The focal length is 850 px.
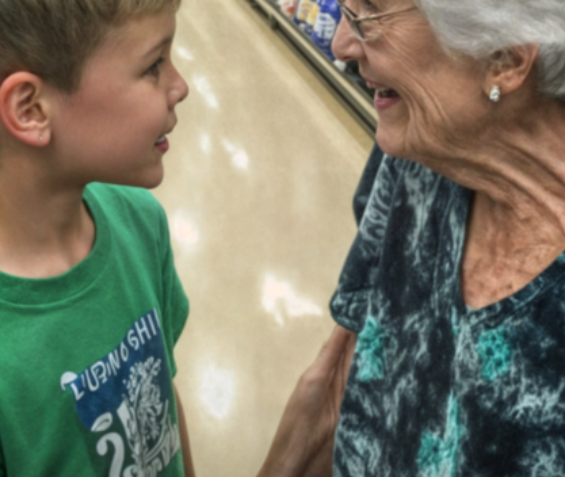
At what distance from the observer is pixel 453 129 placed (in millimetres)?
1028

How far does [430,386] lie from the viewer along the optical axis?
3.60 ft

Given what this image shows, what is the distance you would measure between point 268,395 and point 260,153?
5.76 ft

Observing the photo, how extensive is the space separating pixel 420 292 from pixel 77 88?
1.69ft

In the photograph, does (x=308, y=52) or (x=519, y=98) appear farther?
(x=308, y=52)

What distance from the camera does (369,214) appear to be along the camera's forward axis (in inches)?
50.0

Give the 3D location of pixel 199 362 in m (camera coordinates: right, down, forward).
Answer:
(-0.26, 0.39, 2.69)

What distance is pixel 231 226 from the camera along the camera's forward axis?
3.46 meters

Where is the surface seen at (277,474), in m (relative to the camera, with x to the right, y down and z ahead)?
(-0.01, 0.38, 1.39)

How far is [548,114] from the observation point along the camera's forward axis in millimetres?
1014

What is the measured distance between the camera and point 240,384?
2612mm

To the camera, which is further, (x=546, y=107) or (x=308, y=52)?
(x=308, y=52)

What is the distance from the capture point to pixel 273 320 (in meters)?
2.90

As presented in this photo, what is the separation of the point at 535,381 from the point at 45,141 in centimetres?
63

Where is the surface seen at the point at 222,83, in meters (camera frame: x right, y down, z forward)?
(-0.35, -0.91, 4.93)

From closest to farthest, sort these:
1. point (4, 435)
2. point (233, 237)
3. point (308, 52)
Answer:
1. point (4, 435)
2. point (233, 237)
3. point (308, 52)

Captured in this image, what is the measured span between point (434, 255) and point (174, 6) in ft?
1.53

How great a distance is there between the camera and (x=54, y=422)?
957 millimetres

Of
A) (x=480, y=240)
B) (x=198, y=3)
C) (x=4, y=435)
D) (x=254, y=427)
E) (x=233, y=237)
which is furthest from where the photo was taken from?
(x=198, y=3)

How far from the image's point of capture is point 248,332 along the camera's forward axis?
2.84 metres

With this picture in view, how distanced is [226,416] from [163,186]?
1470mm

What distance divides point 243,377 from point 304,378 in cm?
127

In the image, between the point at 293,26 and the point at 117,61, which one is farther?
the point at 293,26
